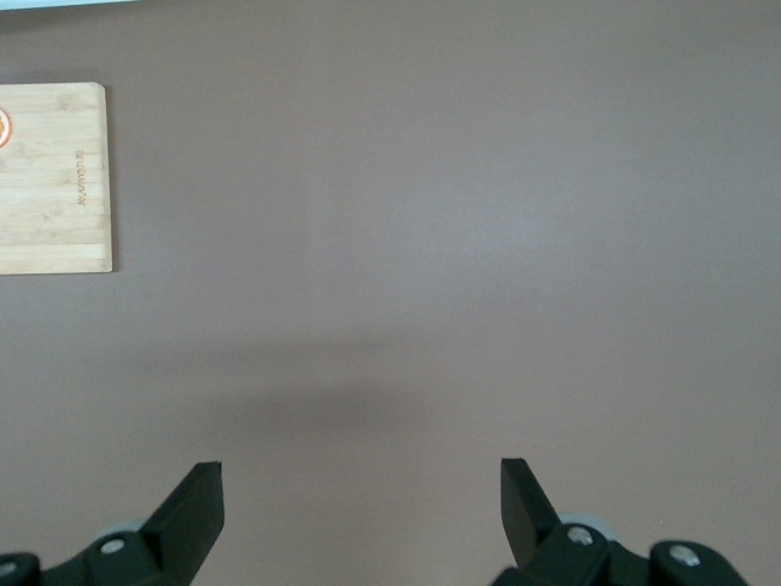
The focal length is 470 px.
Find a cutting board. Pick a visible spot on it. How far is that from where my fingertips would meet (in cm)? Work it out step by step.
Where the fingertips would meet: pixel (362, 466), depth ≈ 16.4 cm
Cutting board: pixel (55, 204), depth ≈ 60.2 cm
Forward = object depth − fingertip depth = 60.2 − 16.4 = 43.8 cm
Right of the fingertips ≈ -42.4 cm
Down from the fingertips ≈ -17.6 cm
Distance = √(forward² + right² + down²) = √(43.8² + (-42.4)² + (-17.6)²) = 63.5 cm
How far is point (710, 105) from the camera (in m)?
0.570
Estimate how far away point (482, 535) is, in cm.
61.3
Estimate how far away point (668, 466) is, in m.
0.596
